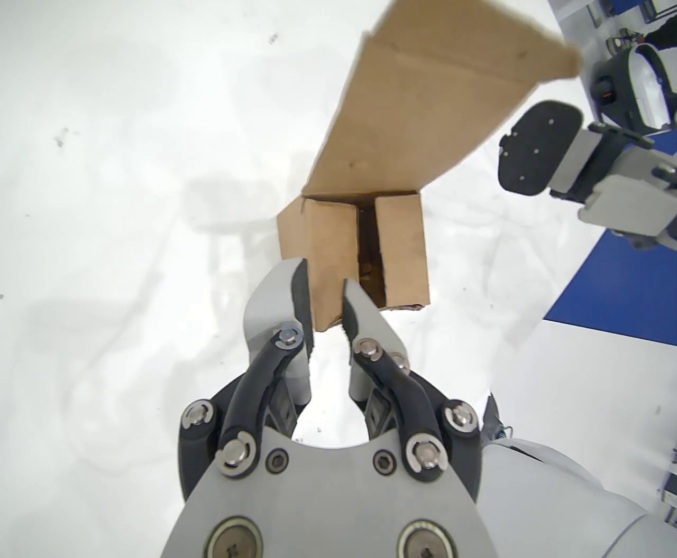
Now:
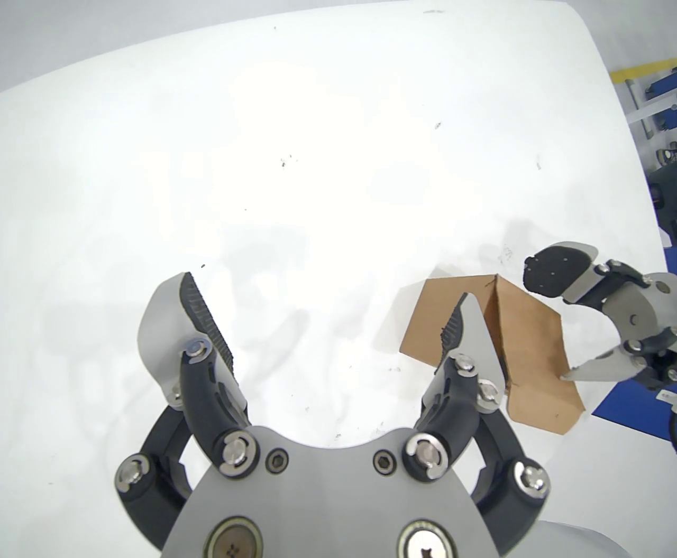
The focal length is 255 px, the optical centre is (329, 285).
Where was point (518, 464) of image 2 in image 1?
on the gripper
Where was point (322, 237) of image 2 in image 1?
[139, 223]
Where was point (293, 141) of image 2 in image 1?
[65, 109]
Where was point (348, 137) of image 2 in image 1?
[142, 82]
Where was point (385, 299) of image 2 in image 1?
[246, 278]
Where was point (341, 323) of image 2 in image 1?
[194, 319]
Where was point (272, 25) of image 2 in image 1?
out of view
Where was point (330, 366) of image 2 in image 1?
[195, 368]
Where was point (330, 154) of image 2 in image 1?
[120, 112]
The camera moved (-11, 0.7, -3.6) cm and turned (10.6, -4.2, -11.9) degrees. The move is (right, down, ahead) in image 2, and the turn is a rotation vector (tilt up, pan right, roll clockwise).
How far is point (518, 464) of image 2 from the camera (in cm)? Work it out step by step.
Match in image 1: it moves with the camera, so can't triangulate
Depth ~ 6.7 cm
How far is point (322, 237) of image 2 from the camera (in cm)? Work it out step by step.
Match in image 1: (139, 223)
Lens distortion: too large to triangulate
Depth ~ 23.1 cm
